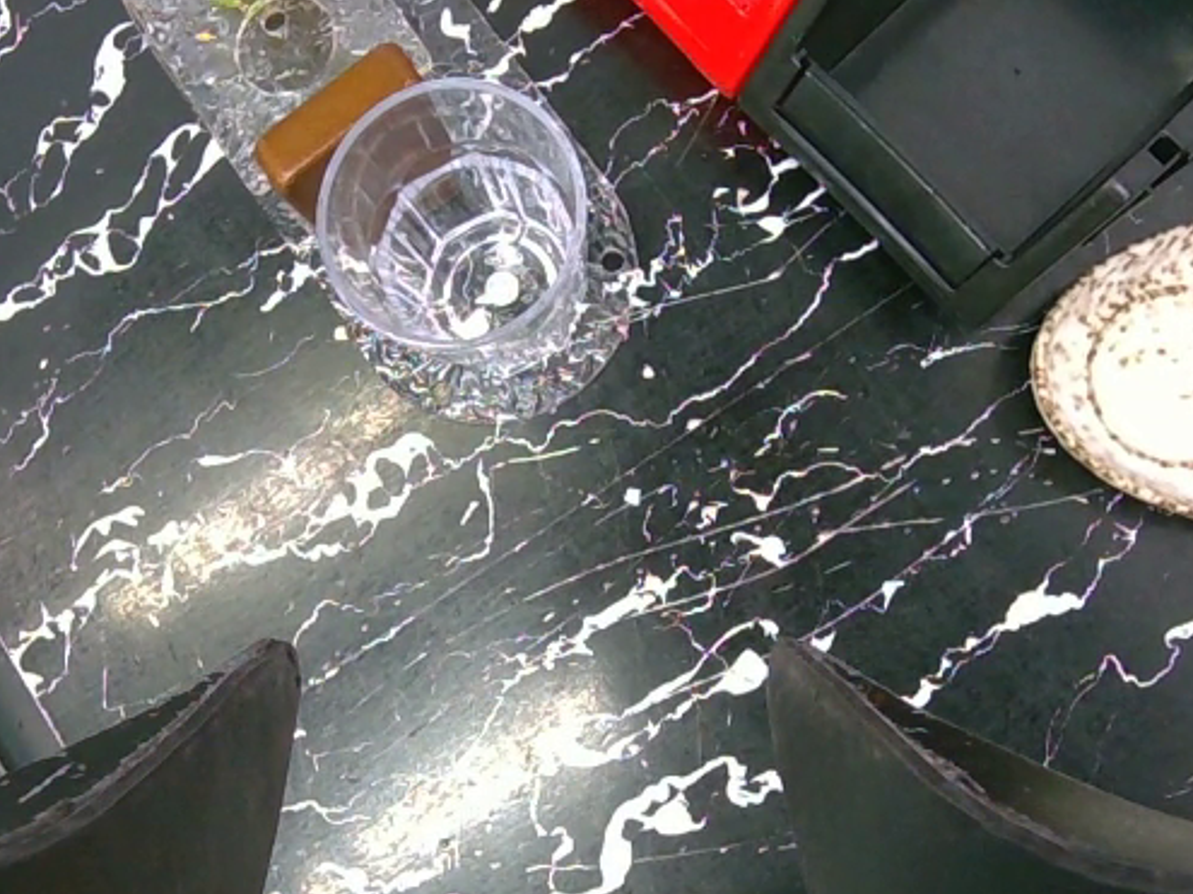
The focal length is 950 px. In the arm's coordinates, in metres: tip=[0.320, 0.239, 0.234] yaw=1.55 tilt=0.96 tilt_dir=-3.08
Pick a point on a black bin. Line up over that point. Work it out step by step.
Black bin: pixel (984, 102)
Where the gripper would land: (612, 642)
Gap right in the picture ≈ 0.144 m
Gap up in the picture ≈ 0.202 m
Picture right, in the arm's axes = (cos(yaw), sin(yaw)) = (cos(1.55), sin(1.55)) = (0.021, 1.000)
Picture up, in the arm's axes = (-sin(yaw), cos(yaw)) = (-1.000, 0.021)
Move = gap right * picture right + gap up * picture up = 0.144 * (0.021, 1.000) + 0.202 * (-1.000, 0.021) = (-0.199, 0.148) m
Goal = tip + move = (0.320, 0.239) + (-0.199, 0.148) = (0.121, 0.387) m
Length of the move = sqrt((-0.199)^2 + 0.148^2) = 0.248 m
Lined up before moving (within 0.02 m)? 0.248 >= 0.02, so no
